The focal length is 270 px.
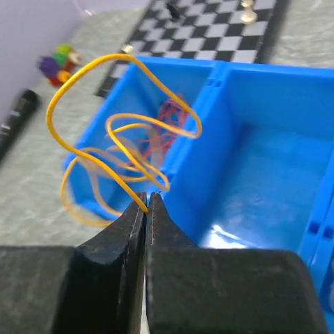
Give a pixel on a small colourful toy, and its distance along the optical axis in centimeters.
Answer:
(59,62), 64.1 centimeters

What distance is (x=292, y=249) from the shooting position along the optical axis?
31.8cm

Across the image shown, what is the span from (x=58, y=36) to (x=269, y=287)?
90.8cm

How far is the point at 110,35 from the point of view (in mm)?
698

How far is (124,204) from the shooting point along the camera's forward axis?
429 millimetres

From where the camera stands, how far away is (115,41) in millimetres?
672

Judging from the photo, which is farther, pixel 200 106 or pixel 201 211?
pixel 201 211

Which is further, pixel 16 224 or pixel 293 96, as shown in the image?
pixel 16 224

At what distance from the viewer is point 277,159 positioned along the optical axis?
37.7cm

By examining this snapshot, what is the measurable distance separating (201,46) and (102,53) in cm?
27.8

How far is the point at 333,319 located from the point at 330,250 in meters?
0.070

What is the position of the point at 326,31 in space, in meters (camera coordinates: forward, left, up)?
(0.456, -0.264, 0.225)

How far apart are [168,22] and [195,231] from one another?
0.464m

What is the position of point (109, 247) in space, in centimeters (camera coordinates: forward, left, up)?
(7.6, 1.6, -2.3)

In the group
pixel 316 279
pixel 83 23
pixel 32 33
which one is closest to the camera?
pixel 316 279

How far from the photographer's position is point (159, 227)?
0.095m

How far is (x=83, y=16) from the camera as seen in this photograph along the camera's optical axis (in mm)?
833

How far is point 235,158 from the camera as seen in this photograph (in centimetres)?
39.9
